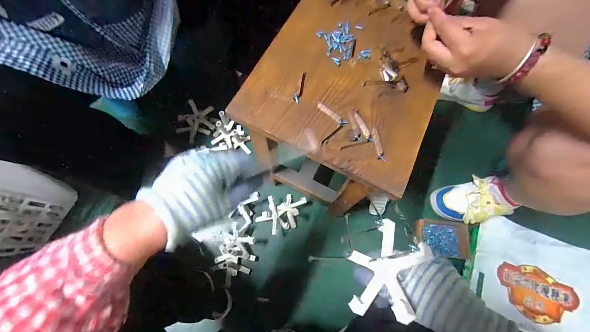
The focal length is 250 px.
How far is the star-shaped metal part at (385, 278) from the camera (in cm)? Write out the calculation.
Edges: (395, 223), (395, 318)
Physical size ≈ 11.0 cm
Apparent size = 318 - 223 = 95 px
Distance = focal length * physical size / apparent size = 250 * 11.0 / 95 = 28.9 cm
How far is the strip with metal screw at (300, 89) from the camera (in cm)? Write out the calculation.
Edges: (306, 73), (294, 101)
Physical size ≈ 5.0 cm
Apparent size = sqrt((306 - 294)^2 + (101 - 73)^2) = 30 px
Distance = focal length * physical size / apparent size = 250 * 5.0 / 30 = 41.7 cm
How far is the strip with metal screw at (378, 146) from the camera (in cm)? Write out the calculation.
Edges: (373, 128), (382, 161)
Physical size ≈ 5.2 cm
Apparent size = sqrt((382 - 373)^2 + (161 - 128)^2) = 34 px
Distance = focal length * physical size / apparent size = 250 * 5.2 / 34 = 38.2 cm
